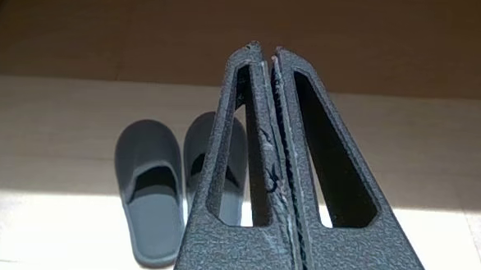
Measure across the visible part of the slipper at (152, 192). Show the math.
Physical span ≈ 9.5 cm
Edge pixels: (121, 195), (181, 191)
Span in the image = √((181 − 121)² + (195 − 191)²) = 60 px
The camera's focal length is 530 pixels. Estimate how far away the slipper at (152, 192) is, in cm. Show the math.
Depth = focal length × physical span / span in the image = 530 × 9.5 / 60 = 83.9 cm
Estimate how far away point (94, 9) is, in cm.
120.1
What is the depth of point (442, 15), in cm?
125.7
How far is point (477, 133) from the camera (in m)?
0.99
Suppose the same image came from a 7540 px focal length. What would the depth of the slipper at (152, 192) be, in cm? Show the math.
Depth = focal length × physical span / span in the image = 7540 × 9.5 / 60 = 1193.8 cm
